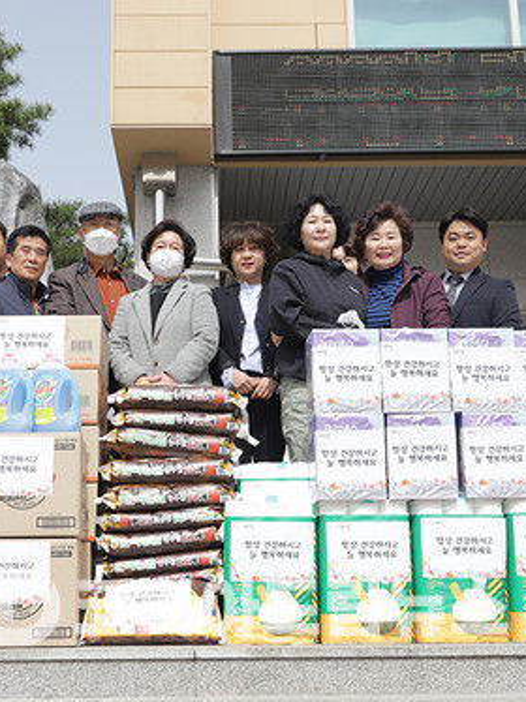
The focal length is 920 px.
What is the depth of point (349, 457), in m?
3.111
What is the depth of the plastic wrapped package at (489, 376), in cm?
325.2
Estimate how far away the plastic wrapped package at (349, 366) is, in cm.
321.7
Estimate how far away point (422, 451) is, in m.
3.127
